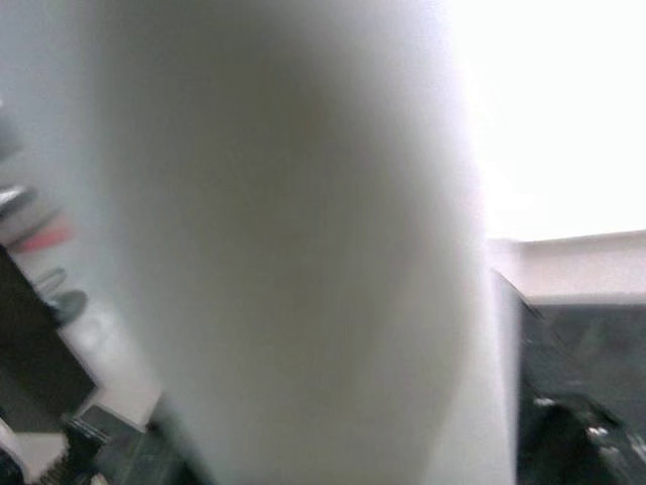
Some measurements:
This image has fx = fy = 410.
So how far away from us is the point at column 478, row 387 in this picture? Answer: By my estimate, the point at column 478, row 387 is 5.7cm from the camera.
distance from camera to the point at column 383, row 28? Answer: Measured from the camera, the point at column 383, row 28 is 4.2cm away.
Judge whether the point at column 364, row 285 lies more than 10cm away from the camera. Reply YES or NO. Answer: NO.
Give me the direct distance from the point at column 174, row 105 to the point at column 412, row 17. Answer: The direct distance between the point at column 174, row 105 and the point at column 412, row 17 works out to 4.9cm.
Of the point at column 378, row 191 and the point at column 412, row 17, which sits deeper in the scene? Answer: Out of the point at column 378, row 191 and the point at column 412, row 17, the one further from the camera is the point at column 412, row 17.
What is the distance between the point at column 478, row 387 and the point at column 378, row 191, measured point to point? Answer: A string stretched from the point at column 478, row 387 to the point at column 378, row 191 would measure 3.2cm.
